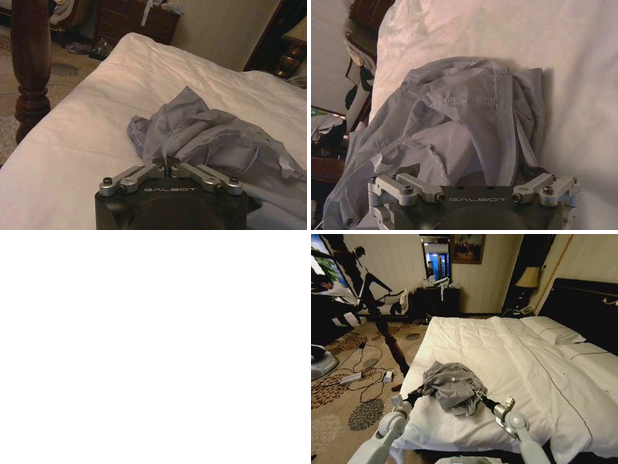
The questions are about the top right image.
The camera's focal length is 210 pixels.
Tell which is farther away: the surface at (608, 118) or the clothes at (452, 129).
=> The clothes at (452, 129).
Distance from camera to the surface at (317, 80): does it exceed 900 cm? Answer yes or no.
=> No.
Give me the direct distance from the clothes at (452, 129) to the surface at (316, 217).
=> Roughly 275.8 cm.
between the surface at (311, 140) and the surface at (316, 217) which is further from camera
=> The surface at (311, 140).
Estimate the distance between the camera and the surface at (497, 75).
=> Roughly 25.0 cm.
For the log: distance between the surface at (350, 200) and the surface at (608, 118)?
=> Roughly 38.9 cm.
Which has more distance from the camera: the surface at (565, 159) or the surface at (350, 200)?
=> The surface at (350, 200).
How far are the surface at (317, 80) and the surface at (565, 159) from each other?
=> Roughly 451.9 cm.
